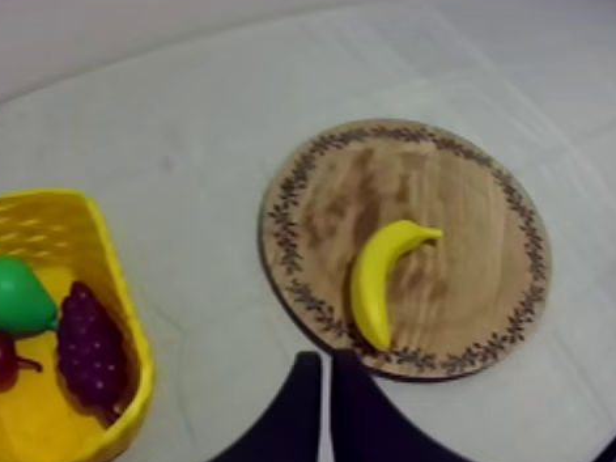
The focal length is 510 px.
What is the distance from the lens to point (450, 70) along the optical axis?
0.695 meters

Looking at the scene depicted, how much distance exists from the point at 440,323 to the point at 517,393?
0.103 meters

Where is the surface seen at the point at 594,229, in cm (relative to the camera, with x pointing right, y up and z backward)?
(34.8, 0.3, -54.5)

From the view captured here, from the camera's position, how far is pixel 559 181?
584mm

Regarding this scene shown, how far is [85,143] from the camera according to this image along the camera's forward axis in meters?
0.568

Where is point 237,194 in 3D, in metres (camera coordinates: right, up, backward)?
(-0.076, 0.039, -0.541)

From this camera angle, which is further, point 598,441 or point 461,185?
point 461,185

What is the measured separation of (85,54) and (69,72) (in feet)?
0.117

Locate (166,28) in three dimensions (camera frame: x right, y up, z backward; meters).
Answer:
(-0.196, 0.281, -0.643)

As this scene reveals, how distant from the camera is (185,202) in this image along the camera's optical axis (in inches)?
20.92

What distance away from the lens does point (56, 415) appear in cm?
37.4

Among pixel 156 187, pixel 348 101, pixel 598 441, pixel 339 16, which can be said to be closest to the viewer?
pixel 598 441

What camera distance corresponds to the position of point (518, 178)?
580mm

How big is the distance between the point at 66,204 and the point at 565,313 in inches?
19.42

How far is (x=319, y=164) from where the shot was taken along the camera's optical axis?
56.6 centimetres

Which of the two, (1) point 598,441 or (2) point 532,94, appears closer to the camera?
(1) point 598,441

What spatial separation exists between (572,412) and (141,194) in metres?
0.501

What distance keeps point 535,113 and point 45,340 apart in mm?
669

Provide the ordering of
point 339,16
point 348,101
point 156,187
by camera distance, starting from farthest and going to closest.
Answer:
1. point 339,16
2. point 348,101
3. point 156,187

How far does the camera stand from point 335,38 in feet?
2.358

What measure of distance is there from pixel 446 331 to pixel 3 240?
1.356 ft

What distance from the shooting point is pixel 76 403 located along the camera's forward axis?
1.255 ft

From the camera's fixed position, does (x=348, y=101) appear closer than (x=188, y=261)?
No
